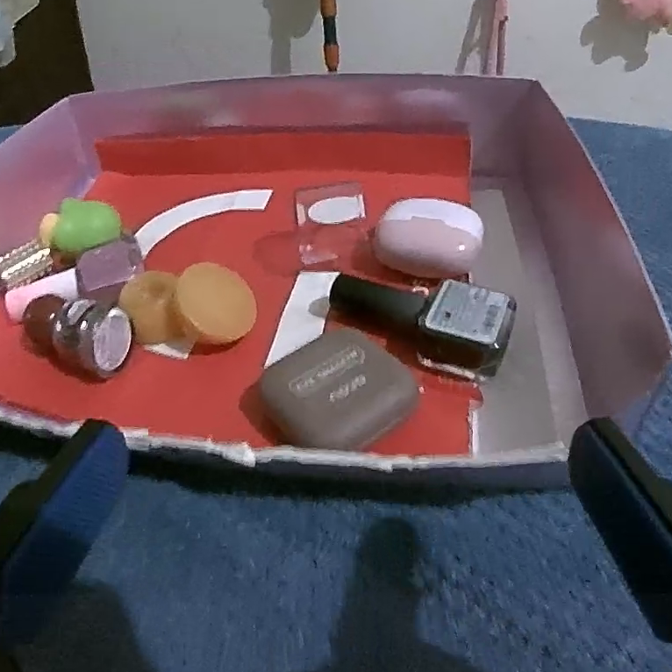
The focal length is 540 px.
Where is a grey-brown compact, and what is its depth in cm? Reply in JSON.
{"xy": [342, 390], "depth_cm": 18.1}
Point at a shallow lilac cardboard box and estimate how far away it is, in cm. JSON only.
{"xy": [590, 343], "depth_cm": 19.2}
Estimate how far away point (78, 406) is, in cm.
20.0
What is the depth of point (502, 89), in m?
0.295
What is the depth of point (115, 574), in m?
0.146
